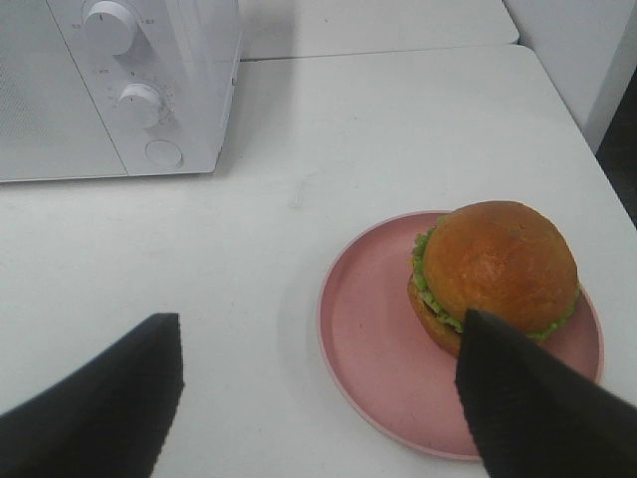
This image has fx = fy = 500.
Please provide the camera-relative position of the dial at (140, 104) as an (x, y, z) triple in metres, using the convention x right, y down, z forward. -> [-0.156, -0.102, 0.440]
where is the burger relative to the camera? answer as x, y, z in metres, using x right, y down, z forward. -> [0.114, 0.024, 0.323]
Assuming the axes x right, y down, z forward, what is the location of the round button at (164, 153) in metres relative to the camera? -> [-0.155, -0.066, 0.503]
